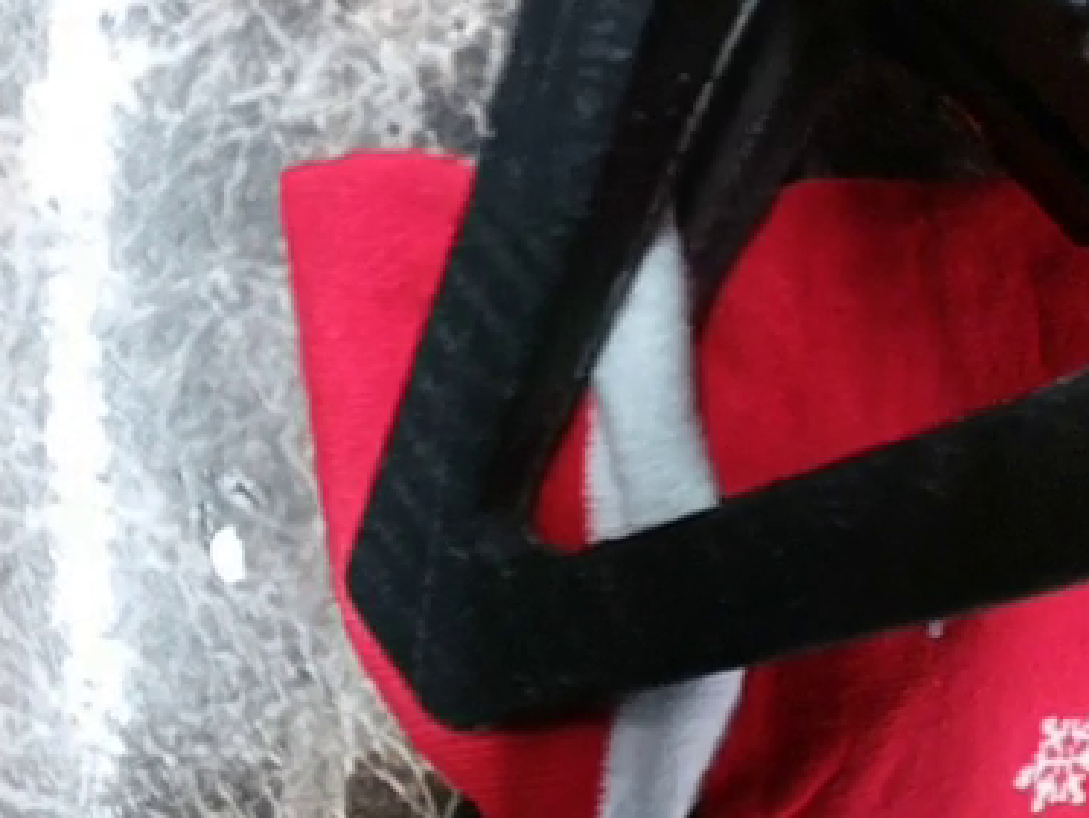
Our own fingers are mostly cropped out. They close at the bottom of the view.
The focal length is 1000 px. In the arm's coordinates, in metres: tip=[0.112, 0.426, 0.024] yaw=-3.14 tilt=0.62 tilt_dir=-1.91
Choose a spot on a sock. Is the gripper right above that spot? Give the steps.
Sock: at (962, 700)
Going straight down, the gripper lands at: (569, 791)
Offset right in the picture ≈ 0.041 m
Offset up in the picture ≈ 0.003 m
Picture right, in the arm's axes = (cos(yaw), sin(yaw)) = (cos(-3.14), sin(-3.14)) = (-1.000, -0.002)
Picture up, in the arm's axes = (-sin(yaw), cos(yaw)) = (0.002, -1.000)
Move = offset right · picture right + offset up · picture up = 0.041 · (-1.000, -0.002) + 0.003 · (0.002, -1.000) = (-0.041, -0.003) m
Target = tip + move = (0.112, 0.426) + (-0.041, -0.003) = (0.071, 0.423) m
Distance to move = √((-0.041)² + (-0.003)²) = 0.041 m
Lined up (within 0.02 m)? 0.041 ≥ 0.02, so no
